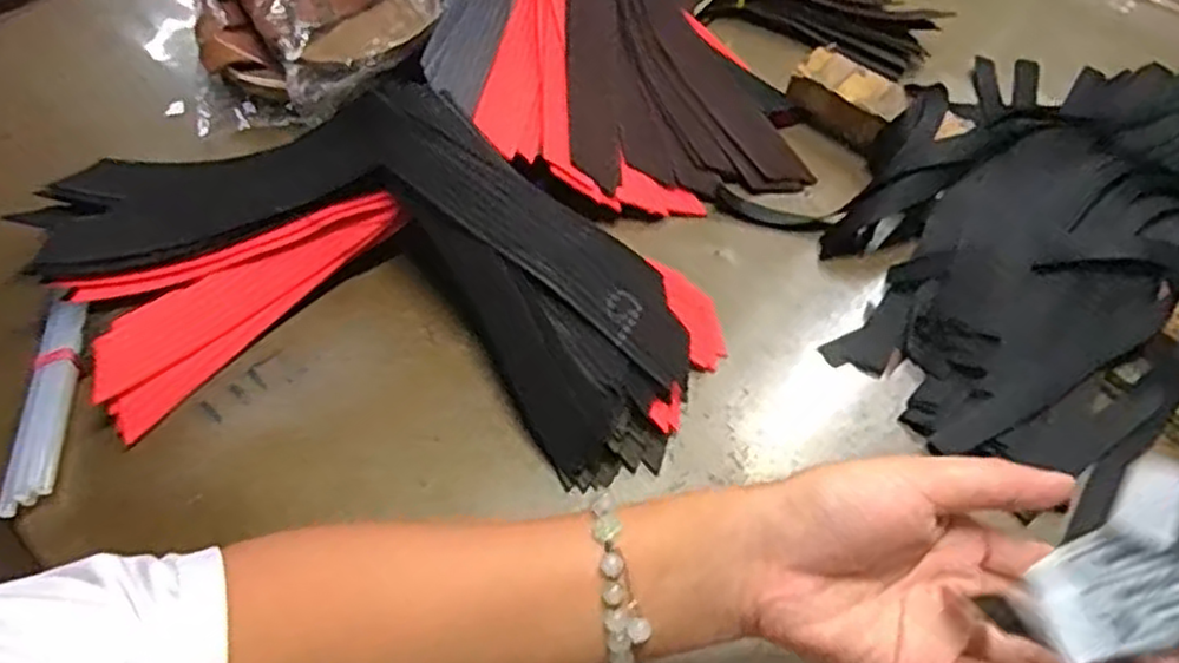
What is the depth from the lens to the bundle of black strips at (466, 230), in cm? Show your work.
Edges: (13, 217), (657, 467)
True span across the view: about 38.4 cm
Span in the image = sqrt((657 - 13)^2 + (467 - 217)^2) = 691 px
Focal length: about 830 px
Depth = focal length * true span / span in the image = 830 * 38.4 / 691 = 46.1 cm
